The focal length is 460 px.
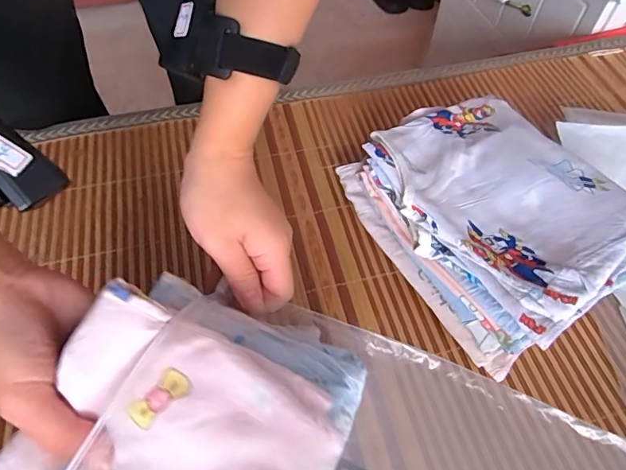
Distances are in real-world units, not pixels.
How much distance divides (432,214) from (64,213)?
0.335 meters

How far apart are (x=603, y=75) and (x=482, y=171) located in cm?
32.1

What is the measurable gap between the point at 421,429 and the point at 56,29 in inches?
20.24

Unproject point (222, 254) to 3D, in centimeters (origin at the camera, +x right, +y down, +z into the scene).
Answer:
(-5.6, 1.1, 29.0)

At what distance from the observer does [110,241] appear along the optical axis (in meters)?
0.423

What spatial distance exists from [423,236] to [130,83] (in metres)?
1.328

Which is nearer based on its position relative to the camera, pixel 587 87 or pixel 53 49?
pixel 53 49

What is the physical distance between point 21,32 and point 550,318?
53.4 cm

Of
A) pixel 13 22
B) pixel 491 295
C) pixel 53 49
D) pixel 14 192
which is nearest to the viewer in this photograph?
pixel 14 192

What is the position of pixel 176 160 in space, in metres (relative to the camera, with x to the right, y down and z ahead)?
(-0.142, -0.080, 0.481)

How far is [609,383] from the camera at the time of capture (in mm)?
361

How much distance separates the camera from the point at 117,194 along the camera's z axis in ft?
1.484

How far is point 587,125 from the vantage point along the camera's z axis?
46.9cm

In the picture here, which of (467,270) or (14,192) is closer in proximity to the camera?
(14,192)

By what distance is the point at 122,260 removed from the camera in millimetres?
415

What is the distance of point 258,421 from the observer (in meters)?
0.242

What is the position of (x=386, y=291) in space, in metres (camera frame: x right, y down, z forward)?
(0.064, 0.047, 0.403)

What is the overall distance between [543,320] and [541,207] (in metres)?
0.096

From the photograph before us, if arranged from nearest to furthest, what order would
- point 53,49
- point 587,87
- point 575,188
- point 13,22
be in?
1. point 575,188
2. point 13,22
3. point 53,49
4. point 587,87

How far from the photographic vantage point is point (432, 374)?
36.4cm

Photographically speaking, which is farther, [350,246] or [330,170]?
[330,170]

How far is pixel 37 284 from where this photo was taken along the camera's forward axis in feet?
0.879

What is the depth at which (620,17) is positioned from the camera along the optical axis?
2.123 feet
